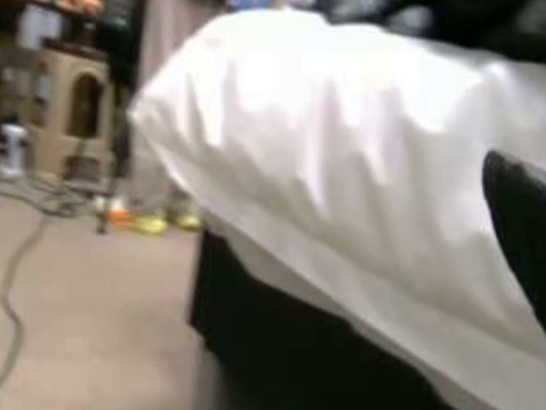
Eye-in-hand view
How far is pixel [443, 88] from me, looking through this camera?
(A) 55.2 cm (B) 120.7 cm
(A)
How far is pixel [460, 222] from me, looking through this camera?
(A) 51.3 cm (B) 25.2 cm (C) 104.4 cm
(A)
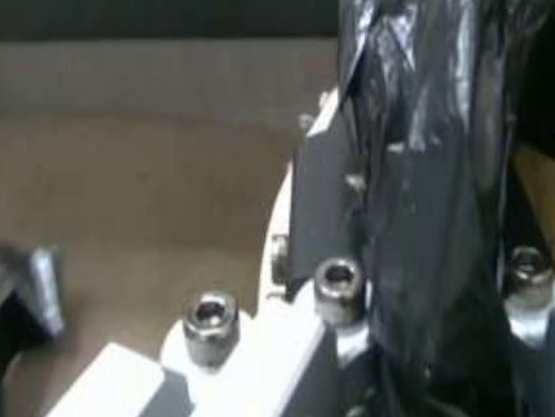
How far is pixel [152, 316] from me, looking through this camera?
(A) 119.4 cm (B) 241.3 cm (C) 59.1 cm (D) 29.2 cm
(C)
How far is pixel [23, 402] from me, looking through this camera?
(A) 57.4 cm (B) 28.7 cm (C) 14.3 cm (D) 115.0 cm
(A)
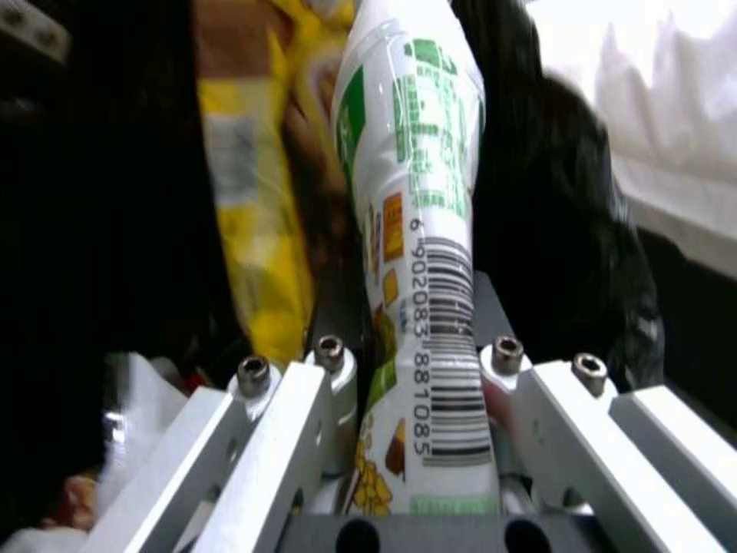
How far is pixel [700, 397] from me, looking through this camera?
(A) 78.6 cm (B) 47.4 cm
(B)
How far is pixel [642, 113] from me, looking through this camera?
(A) 25.0 cm (B) 90.4 cm (C) 47.5 cm (D) 171.9 cm
(C)
